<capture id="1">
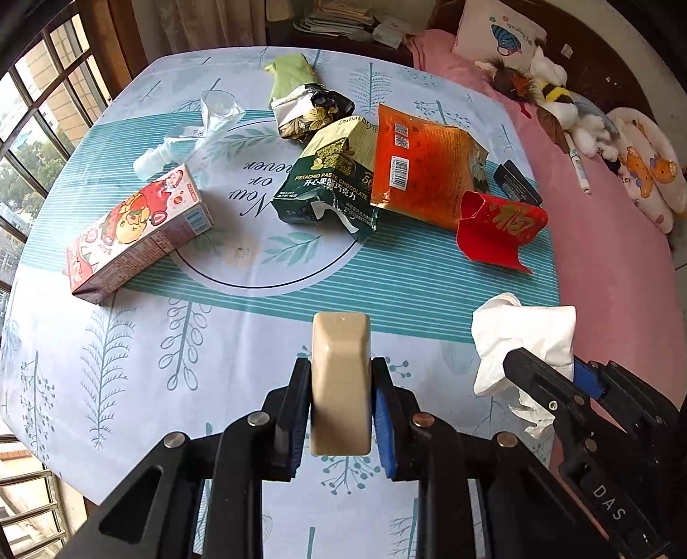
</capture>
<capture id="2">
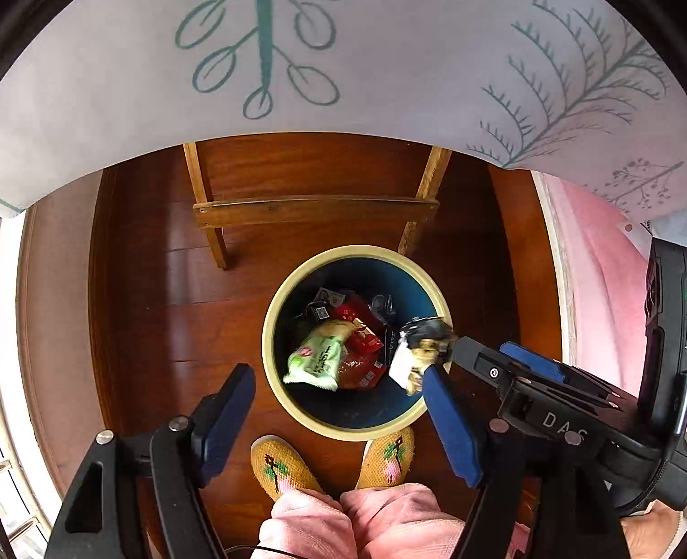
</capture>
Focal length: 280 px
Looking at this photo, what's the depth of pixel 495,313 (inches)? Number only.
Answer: 25.5
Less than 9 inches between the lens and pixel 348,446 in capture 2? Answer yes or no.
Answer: no
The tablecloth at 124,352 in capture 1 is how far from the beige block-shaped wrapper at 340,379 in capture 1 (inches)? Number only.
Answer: 7.7
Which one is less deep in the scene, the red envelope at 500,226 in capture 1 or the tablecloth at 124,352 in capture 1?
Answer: tablecloth
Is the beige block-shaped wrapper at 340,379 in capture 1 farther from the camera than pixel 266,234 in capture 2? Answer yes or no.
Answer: no
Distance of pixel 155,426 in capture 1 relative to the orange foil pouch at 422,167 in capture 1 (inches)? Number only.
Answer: 11.8
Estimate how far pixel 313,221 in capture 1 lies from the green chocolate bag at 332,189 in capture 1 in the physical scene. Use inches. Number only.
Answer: 1.2
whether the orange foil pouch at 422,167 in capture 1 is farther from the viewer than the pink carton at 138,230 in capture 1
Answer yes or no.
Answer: yes
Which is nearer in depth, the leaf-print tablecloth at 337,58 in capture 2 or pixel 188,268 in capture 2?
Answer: leaf-print tablecloth at 337,58 in capture 2
